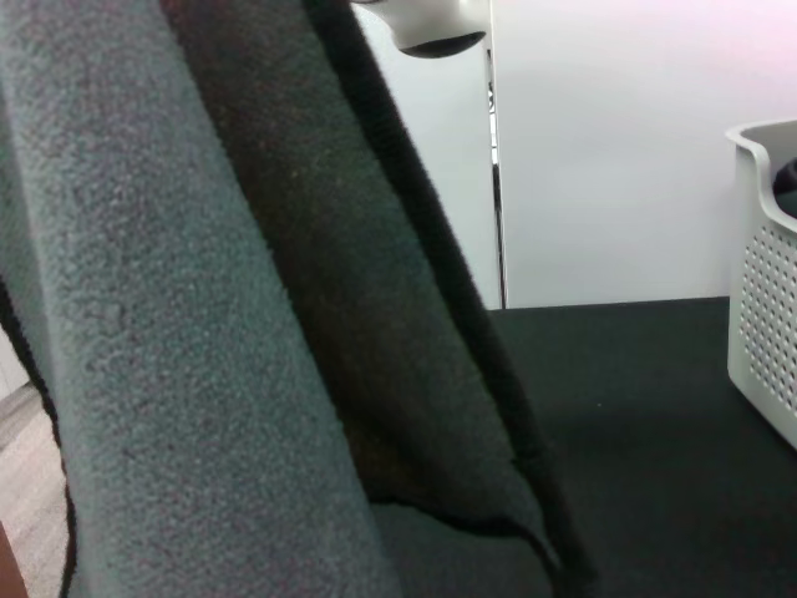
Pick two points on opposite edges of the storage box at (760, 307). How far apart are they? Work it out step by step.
True span: about 19.9 cm
Edges: (760, 125), (760, 412)
Span in pixels = 412 - 125 = 287 px
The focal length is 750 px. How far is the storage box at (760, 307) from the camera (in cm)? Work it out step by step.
Distance from the camera = focal length * true span / span in pixels = 750 * 19.9 / 287 = 52.0 cm
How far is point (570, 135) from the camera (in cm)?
66.0
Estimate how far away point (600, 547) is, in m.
0.419
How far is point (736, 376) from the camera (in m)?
0.553
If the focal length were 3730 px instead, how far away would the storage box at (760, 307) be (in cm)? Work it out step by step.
Distance from the camera = focal length * true span / span in pixels = 3730 * 19.9 / 287 = 258.6 cm
